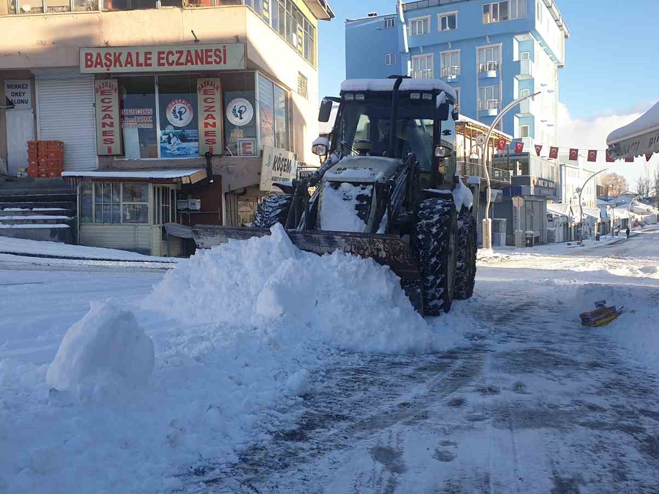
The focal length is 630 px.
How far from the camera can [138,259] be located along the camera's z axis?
17073 millimetres

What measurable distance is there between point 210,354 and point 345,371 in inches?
47.7

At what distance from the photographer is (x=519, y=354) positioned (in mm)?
6525

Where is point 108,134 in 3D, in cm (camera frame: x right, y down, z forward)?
(-731, -373, 2051)

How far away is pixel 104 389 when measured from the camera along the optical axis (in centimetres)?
385

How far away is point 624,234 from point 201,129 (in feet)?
208

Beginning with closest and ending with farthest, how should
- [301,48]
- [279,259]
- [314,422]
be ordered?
[314,422], [279,259], [301,48]

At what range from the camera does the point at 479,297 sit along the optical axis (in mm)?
11443

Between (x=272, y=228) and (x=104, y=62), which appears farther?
(x=104, y=62)

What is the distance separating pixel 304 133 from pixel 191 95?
6497 mm

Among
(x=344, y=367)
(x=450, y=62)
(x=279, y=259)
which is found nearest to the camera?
(x=344, y=367)

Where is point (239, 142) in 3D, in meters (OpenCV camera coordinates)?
(-3.03, -3.48, 20.90)

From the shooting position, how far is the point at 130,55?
766 inches

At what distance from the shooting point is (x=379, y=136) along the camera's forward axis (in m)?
9.05

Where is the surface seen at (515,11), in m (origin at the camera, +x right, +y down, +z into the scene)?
(13.60, -17.24, 46.35)

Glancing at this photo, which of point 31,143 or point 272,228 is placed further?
point 31,143

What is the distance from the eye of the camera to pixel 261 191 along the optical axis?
886 inches

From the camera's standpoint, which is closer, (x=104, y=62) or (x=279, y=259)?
(x=279, y=259)

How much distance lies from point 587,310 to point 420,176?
11.1 ft

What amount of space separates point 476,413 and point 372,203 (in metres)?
3.43

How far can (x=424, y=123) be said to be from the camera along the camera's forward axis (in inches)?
359

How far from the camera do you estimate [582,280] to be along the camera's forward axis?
15.4 m

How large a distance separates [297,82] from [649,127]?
16.4m
